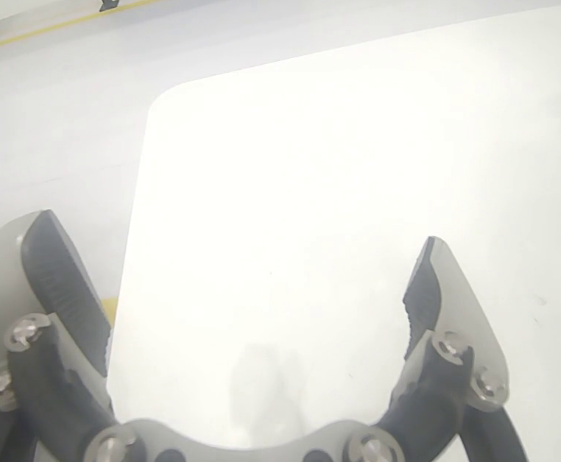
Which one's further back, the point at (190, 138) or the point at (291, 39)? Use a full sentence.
Of the pair the point at (190, 138) and the point at (291, 39), the one farther out is the point at (291, 39).
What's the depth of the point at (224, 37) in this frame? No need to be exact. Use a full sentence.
The point at (224, 37) has a depth from the camera of 1943 mm.
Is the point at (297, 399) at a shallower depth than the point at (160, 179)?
Yep
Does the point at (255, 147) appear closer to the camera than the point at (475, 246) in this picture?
Nope
